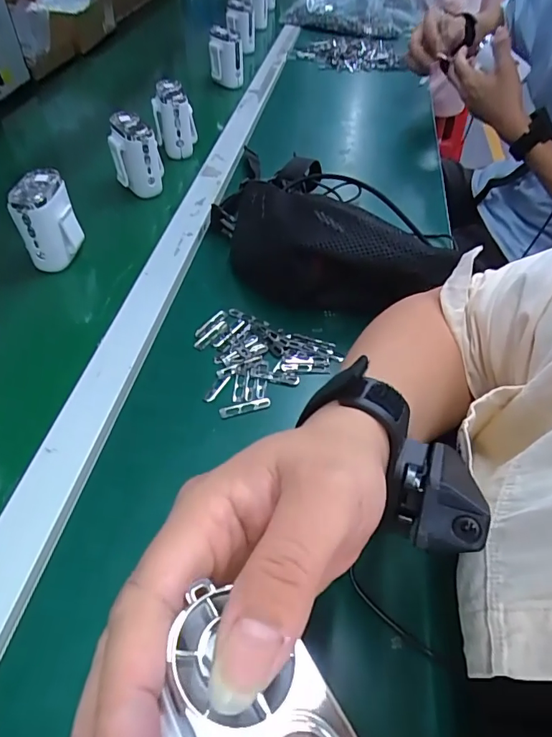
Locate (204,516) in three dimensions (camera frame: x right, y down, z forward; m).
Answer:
(-0.022, 0.046, 0.144)

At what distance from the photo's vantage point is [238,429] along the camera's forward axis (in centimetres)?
37.9

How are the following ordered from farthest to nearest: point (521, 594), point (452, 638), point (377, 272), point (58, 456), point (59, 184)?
point (59, 184) > point (377, 272) > point (58, 456) > point (452, 638) > point (521, 594)

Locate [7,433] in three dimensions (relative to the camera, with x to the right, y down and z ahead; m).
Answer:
(-0.474, 0.114, 0.818)

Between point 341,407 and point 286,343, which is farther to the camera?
point 286,343

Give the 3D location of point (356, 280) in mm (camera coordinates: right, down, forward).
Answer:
(75, -82, 432)

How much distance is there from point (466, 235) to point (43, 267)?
732mm

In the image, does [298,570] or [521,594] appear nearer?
[298,570]

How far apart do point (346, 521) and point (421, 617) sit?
0.20m

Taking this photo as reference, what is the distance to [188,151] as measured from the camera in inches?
26.79

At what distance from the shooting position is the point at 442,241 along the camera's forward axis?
1.836 feet

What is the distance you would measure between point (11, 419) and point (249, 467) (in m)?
0.81

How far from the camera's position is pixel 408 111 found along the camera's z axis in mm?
891

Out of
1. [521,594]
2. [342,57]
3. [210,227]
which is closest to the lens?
[521,594]

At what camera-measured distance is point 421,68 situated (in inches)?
28.62

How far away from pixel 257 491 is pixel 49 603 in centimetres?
20.6

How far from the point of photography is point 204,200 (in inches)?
24.00

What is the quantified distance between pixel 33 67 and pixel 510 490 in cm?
104.4

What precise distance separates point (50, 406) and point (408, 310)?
733mm

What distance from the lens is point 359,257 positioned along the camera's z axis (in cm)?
40.8

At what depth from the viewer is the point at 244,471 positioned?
0.16 m

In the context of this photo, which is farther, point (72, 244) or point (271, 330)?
point (72, 244)

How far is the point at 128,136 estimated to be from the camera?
0.56 metres
